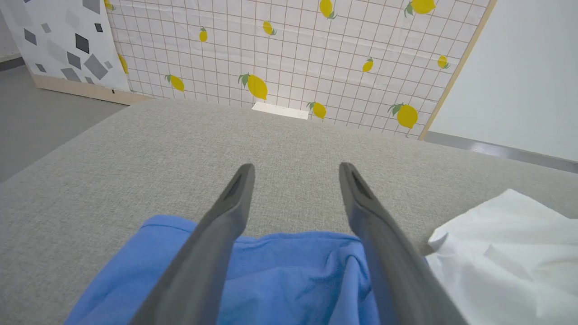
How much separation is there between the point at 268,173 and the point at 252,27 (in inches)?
27.20

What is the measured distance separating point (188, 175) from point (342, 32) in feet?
2.327

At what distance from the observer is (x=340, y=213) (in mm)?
216

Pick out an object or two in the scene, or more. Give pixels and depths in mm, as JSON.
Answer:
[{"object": "lemon-patterned screen", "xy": [293, 54], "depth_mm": 794}]

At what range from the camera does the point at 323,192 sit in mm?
238

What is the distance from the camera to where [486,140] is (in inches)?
41.43

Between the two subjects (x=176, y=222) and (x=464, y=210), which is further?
(x=464, y=210)

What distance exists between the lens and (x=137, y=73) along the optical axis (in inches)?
36.58

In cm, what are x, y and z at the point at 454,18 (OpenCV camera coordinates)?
(51.3, -41.6, 65.8)

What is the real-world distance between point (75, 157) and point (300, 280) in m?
0.286

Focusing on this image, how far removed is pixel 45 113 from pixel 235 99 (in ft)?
2.823

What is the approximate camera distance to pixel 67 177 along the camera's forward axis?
22.5 centimetres

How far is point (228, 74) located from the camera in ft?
2.867

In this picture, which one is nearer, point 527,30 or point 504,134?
point 527,30

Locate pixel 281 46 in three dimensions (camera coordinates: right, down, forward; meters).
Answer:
(-0.020, -0.380, 0.783)

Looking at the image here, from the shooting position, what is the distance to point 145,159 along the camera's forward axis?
0.256m

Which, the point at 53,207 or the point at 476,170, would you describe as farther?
the point at 476,170

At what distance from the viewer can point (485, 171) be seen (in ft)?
1.052
